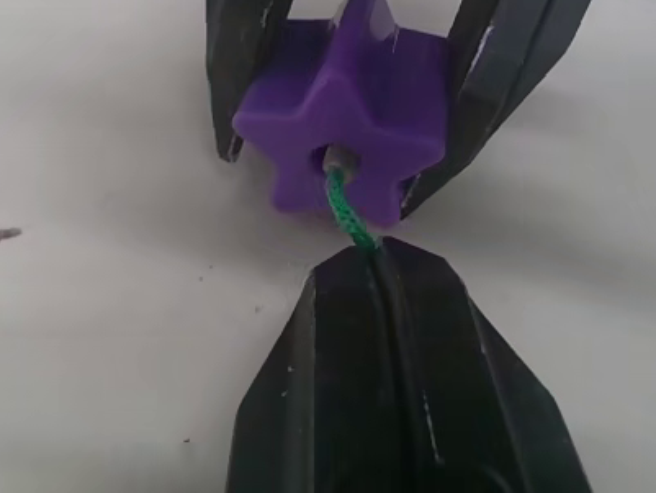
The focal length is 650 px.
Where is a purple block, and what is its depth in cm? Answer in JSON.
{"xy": [355, 82], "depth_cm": 9.1}
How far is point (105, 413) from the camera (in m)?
0.092
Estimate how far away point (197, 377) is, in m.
0.096
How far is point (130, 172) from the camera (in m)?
0.117
